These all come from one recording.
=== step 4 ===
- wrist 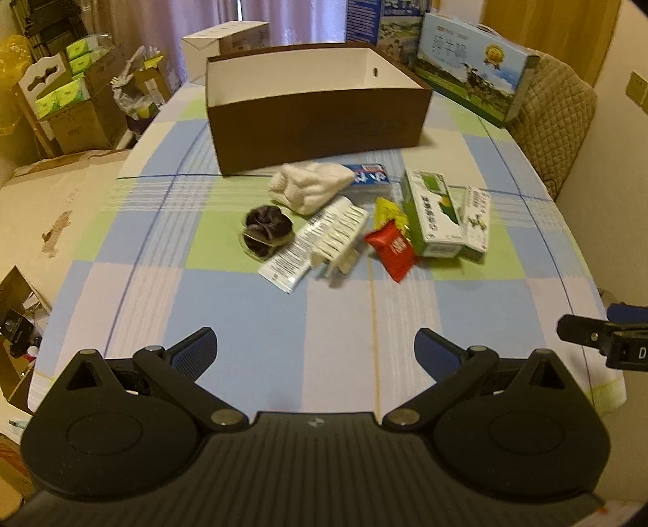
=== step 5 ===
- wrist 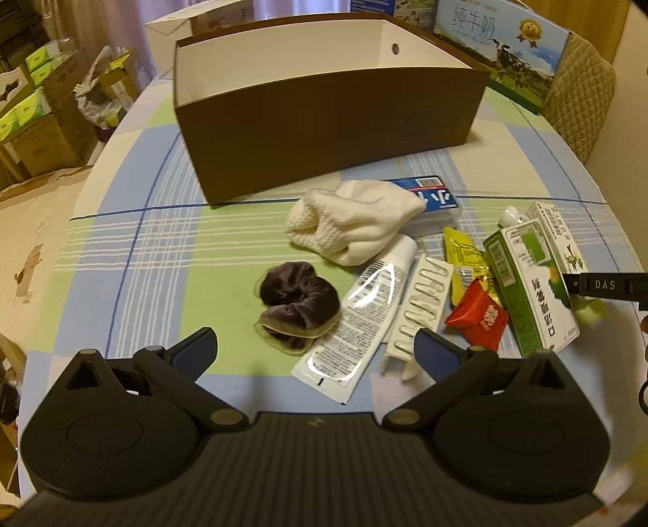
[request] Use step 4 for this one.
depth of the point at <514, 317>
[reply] 30 cm
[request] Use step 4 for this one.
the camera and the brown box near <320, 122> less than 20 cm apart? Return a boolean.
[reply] false
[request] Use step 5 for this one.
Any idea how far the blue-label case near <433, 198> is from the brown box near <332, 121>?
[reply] 12 cm
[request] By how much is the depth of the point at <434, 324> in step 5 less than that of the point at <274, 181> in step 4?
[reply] 19 cm
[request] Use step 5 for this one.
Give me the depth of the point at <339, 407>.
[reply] 19 cm
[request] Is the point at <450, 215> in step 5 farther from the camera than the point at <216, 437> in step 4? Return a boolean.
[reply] true
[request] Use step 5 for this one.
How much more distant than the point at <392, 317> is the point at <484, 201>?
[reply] 9 cm
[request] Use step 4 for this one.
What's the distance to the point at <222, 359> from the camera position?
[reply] 27 cm
